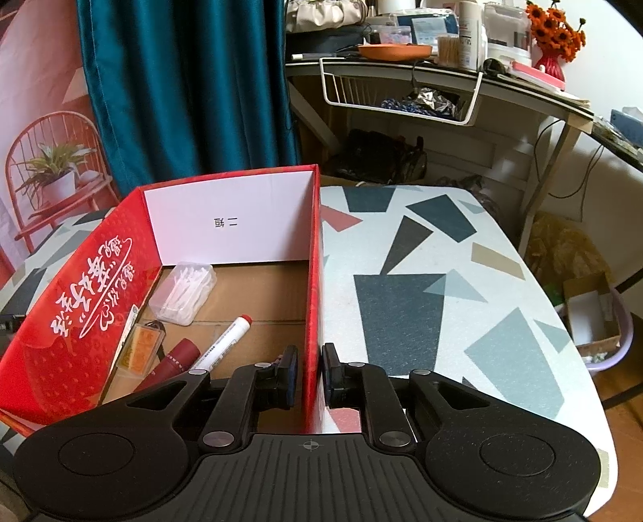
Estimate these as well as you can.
Along the camera's viewing axis, the dark red tube @ (x=173, y=363) is 8.3 in out.
The point at (x=236, y=390) lies at roughly 3.0 in from the camera.
In this image, the depth of the cluttered desk @ (x=441, y=68) is roughly 16.0 in.
In terms of distance to the camera, between the teal curtain @ (x=185, y=88) and the orange tag @ (x=140, y=347) the larger belongs to the teal curtain.
The white marker @ (x=225, y=341) appears at a camera distance of 10.5 in.
From the lens, the point at (x=169, y=111) is about 17.9 in away.
The real-world distance between the white marker @ (x=225, y=341) and the teal curtain @ (x=185, y=88) is approximately 19.1 in.
